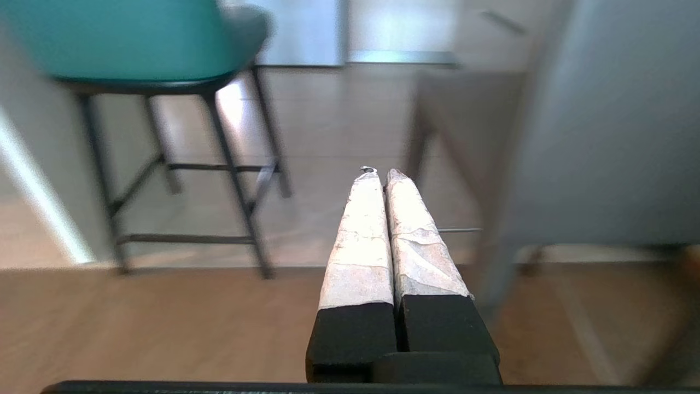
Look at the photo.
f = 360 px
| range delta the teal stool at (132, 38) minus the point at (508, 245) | 22.5 cm. |
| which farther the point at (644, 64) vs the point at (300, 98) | The point at (300, 98). |
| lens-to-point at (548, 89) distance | 26.7 cm. |
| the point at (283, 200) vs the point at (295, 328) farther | The point at (283, 200). |
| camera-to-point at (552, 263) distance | 107.0 cm. |
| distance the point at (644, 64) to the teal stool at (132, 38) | 69.1 cm. |
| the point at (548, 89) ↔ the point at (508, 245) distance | 16.3 cm. |
